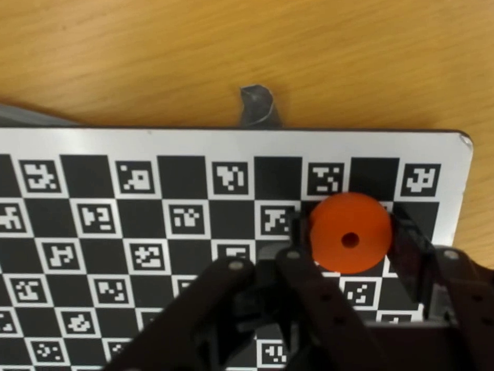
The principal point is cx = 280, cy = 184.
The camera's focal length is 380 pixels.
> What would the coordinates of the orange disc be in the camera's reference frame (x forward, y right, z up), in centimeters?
15.3, 2.9, -1.7
